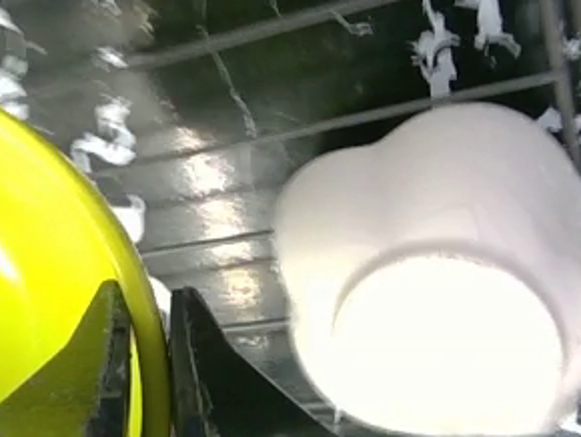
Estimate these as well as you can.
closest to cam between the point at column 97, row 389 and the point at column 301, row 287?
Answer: the point at column 97, row 389
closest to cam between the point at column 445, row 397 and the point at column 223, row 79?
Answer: the point at column 445, row 397
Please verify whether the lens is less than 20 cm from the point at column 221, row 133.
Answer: no
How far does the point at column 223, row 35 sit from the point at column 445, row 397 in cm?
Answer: 12.2 cm
